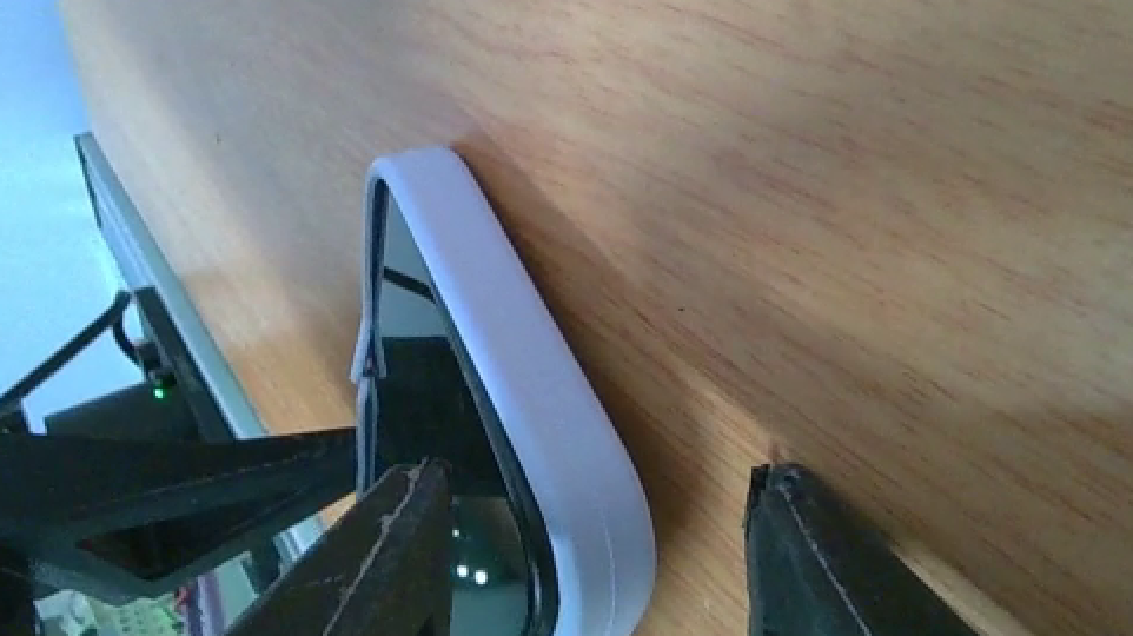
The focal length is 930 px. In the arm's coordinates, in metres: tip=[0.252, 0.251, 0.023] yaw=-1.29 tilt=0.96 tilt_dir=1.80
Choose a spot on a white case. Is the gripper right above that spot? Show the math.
White case: pixel (587, 491)
Spot straight below the gripper: (717, 453)
Gap right in the image ≈ -0.006 m
Gap up in the image ≈ -0.002 m
Image right, in the arm's axes = (cos(yaw), sin(yaw)) = (cos(-1.29), sin(-1.29)) = (0.277, -0.961)
Image up, in the arm's axes = (-sin(yaw), cos(yaw)) = (0.961, 0.277)
Move = gap right × image right + gap up × image up = -0.006 × (0.277, -0.961) + (-0.002) × (0.961, 0.277) = (-0.004, 0.005) m
Target = tip + move = (0.252, 0.251) + (-0.004, 0.005) = (0.248, 0.256) m
Distance to move = √((-0.004)² + 0.005²) = 0.006 m
Lined up (within 0.02 m)? 0.006 < 0.02, so yes
